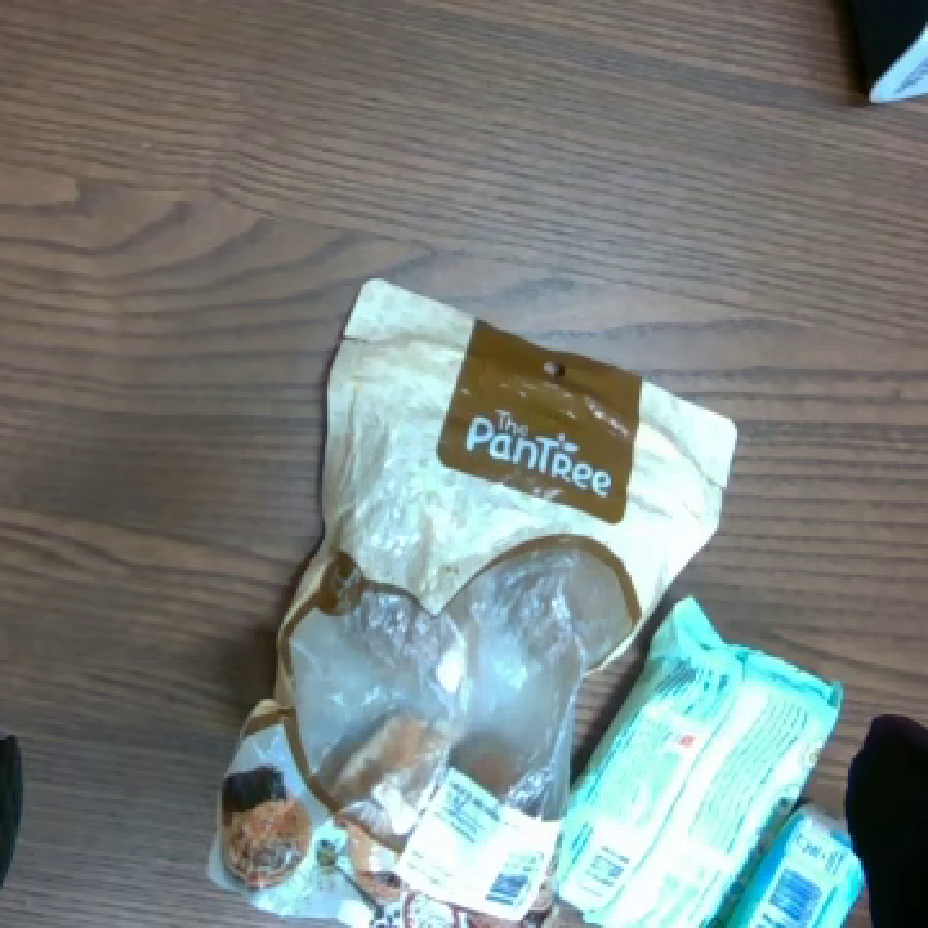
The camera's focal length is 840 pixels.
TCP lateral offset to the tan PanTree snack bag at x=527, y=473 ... right by 0.040 m
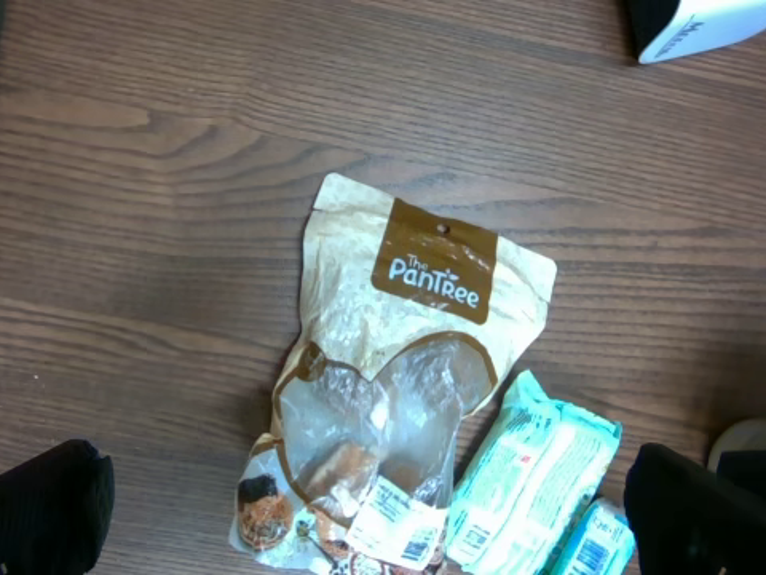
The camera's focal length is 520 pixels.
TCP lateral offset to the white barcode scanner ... right by 0.183 m
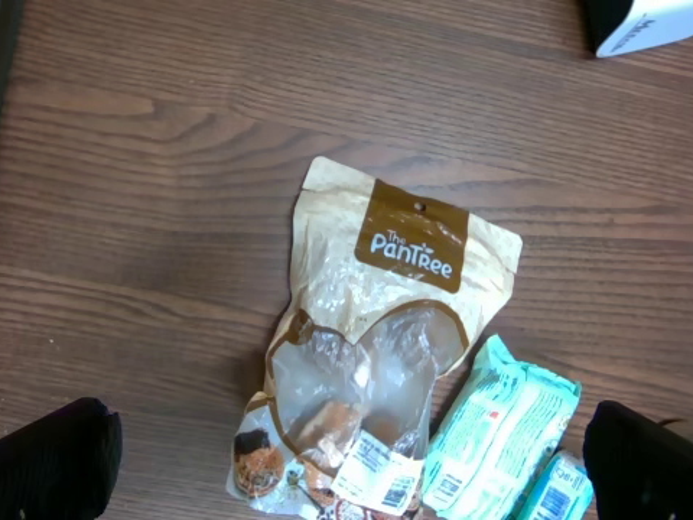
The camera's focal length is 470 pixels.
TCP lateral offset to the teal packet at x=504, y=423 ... right by 0.108 m
